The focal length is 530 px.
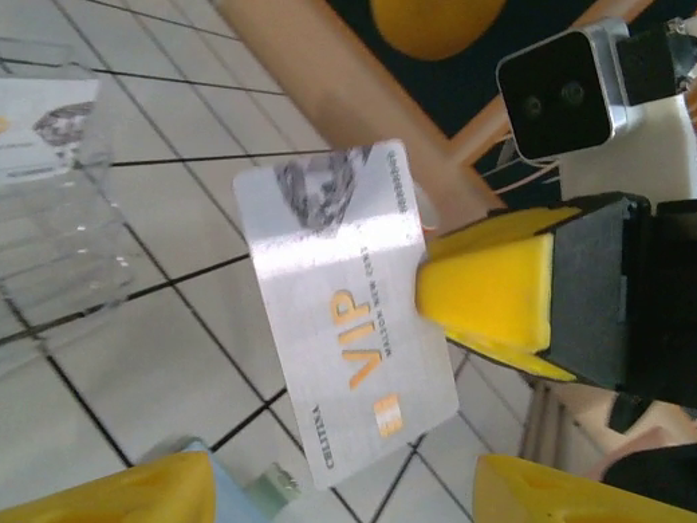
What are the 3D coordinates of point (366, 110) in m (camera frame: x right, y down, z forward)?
(0.024, -0.204, 0.731)

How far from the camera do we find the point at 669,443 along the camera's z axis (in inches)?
25.61

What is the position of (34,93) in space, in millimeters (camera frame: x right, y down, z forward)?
(-131, -70, 218)

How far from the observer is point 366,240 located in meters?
0.146

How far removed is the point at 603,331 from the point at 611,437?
2.041ft

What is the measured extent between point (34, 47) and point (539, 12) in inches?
20.84

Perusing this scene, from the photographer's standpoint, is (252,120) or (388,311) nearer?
(388,311)

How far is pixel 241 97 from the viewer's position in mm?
606

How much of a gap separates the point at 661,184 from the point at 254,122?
463 mm

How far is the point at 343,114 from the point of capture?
2.438ft

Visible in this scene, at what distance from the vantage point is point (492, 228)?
0.176 meters

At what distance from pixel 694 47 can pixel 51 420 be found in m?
0.292

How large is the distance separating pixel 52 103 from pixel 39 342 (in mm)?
112

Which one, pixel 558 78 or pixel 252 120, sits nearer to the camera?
pixel 558 78

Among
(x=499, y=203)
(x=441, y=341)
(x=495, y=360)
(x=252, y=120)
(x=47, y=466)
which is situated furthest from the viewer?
(x=499, y=203)

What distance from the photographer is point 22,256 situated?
273 mm

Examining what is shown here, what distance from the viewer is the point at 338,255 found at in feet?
0.464

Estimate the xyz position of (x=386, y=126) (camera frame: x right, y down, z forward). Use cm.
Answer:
(5.1, -18.1, 72.4)

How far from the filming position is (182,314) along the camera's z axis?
32.8 cm

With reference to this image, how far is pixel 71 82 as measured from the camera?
0.234 meters

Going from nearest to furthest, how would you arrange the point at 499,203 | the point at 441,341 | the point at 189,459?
1. the point at 189,459
2. the point at 441,341
3. the point at 499,203

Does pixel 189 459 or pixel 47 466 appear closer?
pixel 189 459

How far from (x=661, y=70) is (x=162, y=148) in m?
0.358
